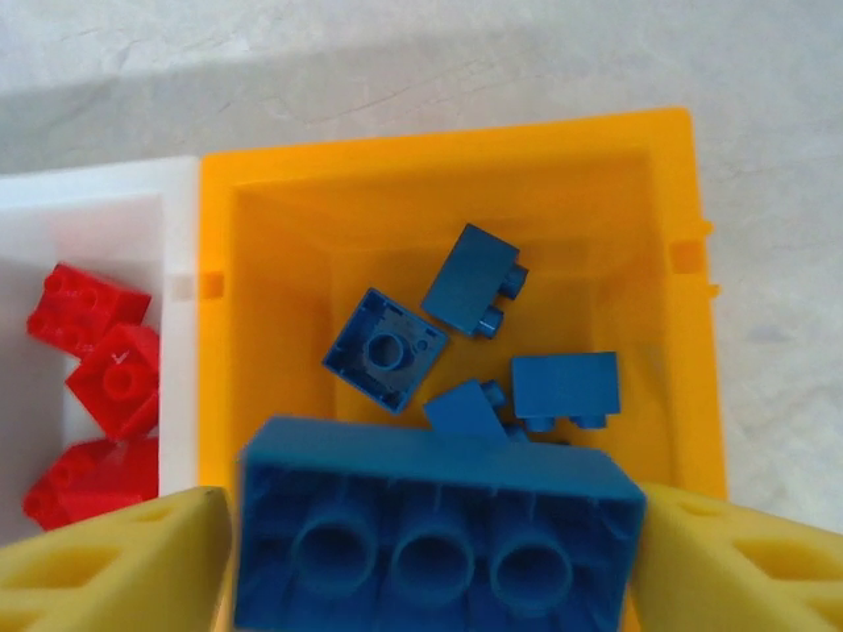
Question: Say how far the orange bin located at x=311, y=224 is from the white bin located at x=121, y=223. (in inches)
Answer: The distance is about 2 inches.

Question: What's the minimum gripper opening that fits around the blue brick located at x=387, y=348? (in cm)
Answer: Close to 3 centimeters.

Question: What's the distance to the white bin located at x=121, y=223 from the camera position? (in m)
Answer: It's about 0.16 meters away.

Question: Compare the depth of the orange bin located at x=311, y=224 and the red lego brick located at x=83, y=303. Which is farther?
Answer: I'd go with the red lego brick.

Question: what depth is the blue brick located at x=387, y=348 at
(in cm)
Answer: Roughly 18 centimeters from the viewpoint.

